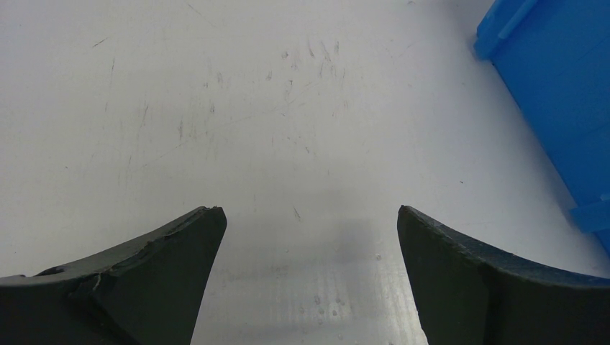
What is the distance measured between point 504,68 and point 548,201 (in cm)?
10.3

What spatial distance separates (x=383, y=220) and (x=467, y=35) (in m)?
0.171

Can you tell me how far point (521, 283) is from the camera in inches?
2.42

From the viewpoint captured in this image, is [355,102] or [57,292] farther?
[355,102]

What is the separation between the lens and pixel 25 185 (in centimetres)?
20.4

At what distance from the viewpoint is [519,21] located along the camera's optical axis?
0.675 ft

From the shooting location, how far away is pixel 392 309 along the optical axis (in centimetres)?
18.1

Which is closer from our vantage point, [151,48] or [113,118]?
[113,118]

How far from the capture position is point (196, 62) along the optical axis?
0.784ft

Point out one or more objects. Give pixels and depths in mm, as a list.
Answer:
- bin (553, 79): 196 mm

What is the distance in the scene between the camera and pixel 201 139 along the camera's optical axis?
0.711 ft

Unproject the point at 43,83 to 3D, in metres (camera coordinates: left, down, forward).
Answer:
(0.199, -0.069, 0.230)

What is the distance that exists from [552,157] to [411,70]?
0.115 m

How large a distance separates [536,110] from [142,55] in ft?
0.963

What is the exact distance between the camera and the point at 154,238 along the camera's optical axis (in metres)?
0.101

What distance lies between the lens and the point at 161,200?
0.661ft

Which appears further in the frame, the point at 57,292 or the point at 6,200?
the point at 6,200

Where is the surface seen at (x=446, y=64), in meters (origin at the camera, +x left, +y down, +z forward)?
(-0.106, -0.086, 0.240)
